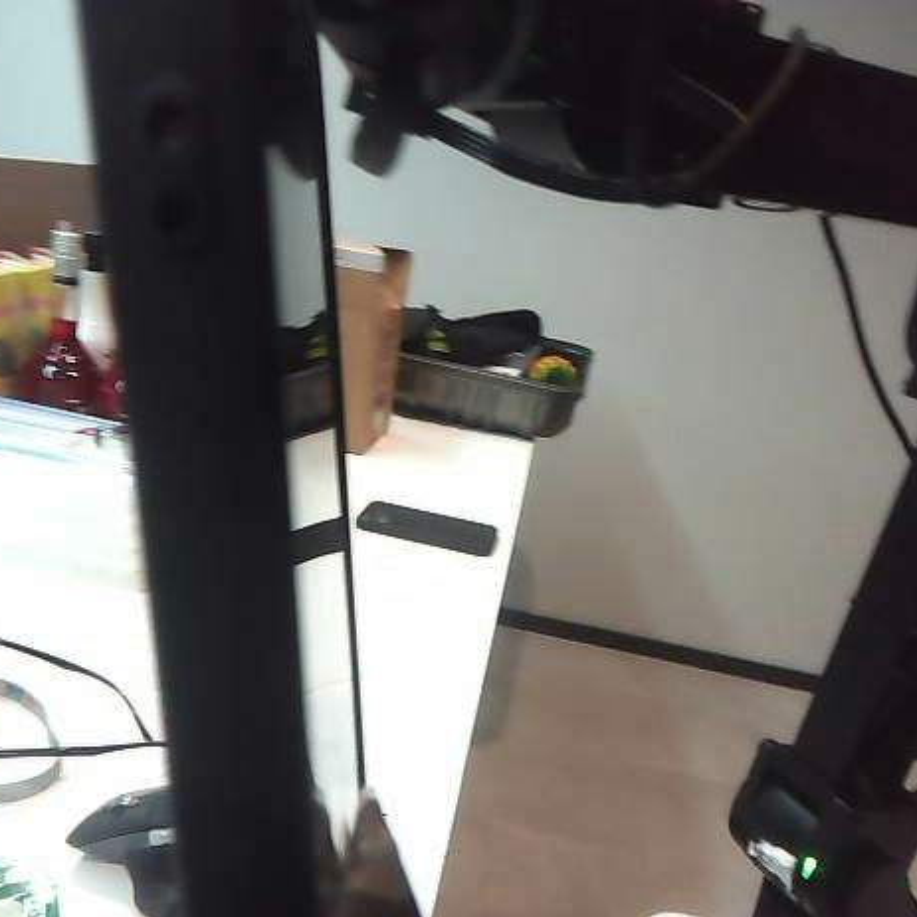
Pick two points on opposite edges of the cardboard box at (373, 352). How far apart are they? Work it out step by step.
Physical span ≈ 29.6 cm
Endpoints: (373, 246), (373, 442)
Apparent span = 442 - 246 = 196 px
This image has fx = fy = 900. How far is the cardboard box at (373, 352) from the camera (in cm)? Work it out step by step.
Distance from the camera = focal length × physical span / apparent span = 900 × 29.6 / 196 = 135.9 cm
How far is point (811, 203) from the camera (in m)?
0.298
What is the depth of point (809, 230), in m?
2.032
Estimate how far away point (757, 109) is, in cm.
27.9
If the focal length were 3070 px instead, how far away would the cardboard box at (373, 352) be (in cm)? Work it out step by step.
Distance from the camera = focal length × physical span / apparent span = 3070 × 29.6 / 196 = 463.6 cm
